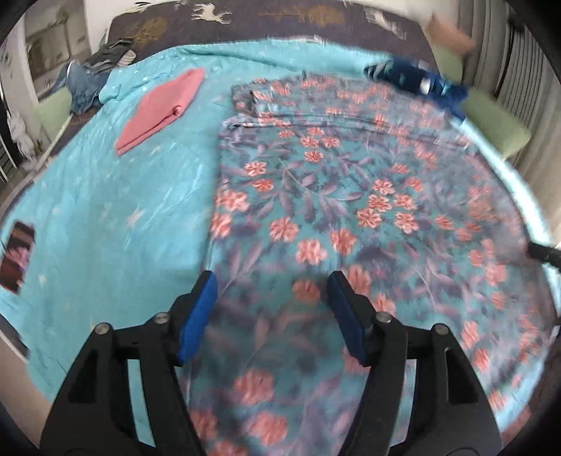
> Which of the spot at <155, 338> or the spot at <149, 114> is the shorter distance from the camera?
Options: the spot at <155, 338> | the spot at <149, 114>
the spot at <155, 338>
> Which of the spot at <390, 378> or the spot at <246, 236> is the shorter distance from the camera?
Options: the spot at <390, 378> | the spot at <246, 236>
the spot at <390, 378>
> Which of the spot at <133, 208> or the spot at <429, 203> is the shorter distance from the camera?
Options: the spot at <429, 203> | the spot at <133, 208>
the spot at <429, 203>
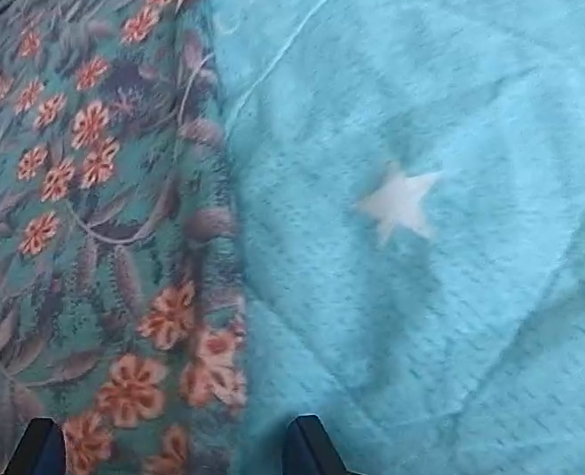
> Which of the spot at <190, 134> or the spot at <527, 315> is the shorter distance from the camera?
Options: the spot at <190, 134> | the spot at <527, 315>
the spot at <527, 315>
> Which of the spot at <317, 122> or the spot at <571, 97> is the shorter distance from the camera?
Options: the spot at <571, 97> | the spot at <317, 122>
the spot at <571, 97>
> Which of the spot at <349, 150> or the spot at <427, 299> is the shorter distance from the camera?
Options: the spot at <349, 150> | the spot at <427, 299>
the spot at <427, 299>
